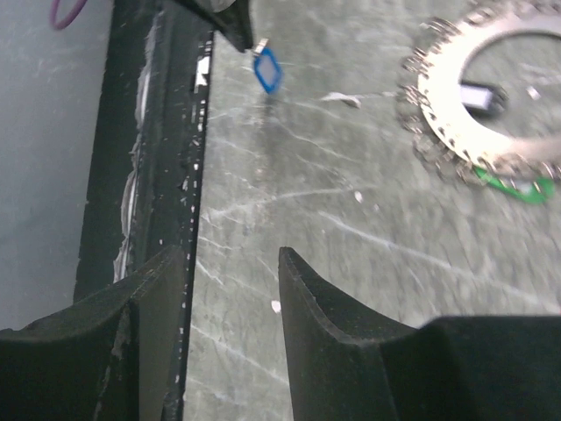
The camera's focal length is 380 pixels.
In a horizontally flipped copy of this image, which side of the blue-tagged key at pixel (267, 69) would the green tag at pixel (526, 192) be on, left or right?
left
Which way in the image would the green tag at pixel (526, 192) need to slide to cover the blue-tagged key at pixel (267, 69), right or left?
left
